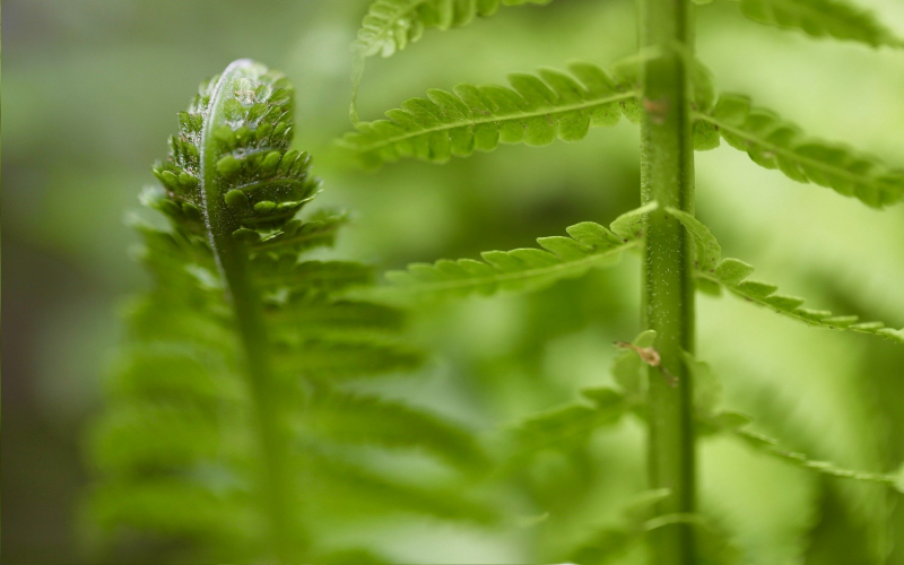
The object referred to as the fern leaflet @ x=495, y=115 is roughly 2.9 cm long.
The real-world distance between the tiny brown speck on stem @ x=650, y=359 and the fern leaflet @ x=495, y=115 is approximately 2.8 cm.
